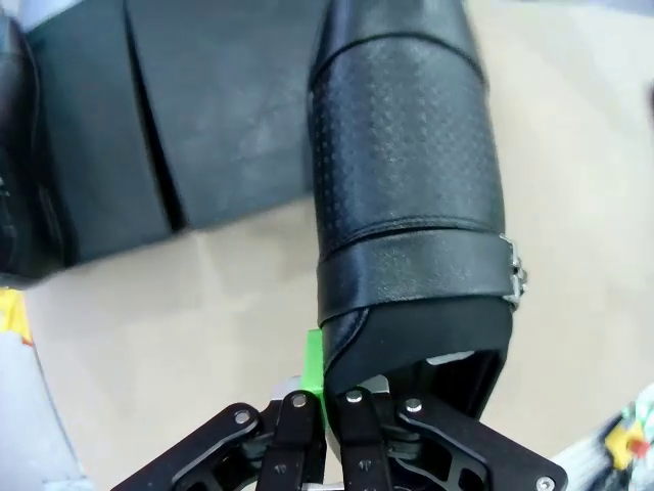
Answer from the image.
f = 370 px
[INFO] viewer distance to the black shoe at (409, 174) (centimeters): 11
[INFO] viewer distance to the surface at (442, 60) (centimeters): 12
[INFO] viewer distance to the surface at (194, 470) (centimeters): 8
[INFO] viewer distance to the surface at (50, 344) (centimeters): 34
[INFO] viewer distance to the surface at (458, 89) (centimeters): 12
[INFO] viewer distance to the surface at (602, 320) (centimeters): 39
